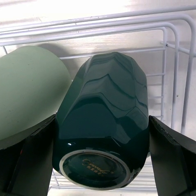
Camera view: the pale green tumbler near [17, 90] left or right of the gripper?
left
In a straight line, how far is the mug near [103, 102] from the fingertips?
1.9 inches
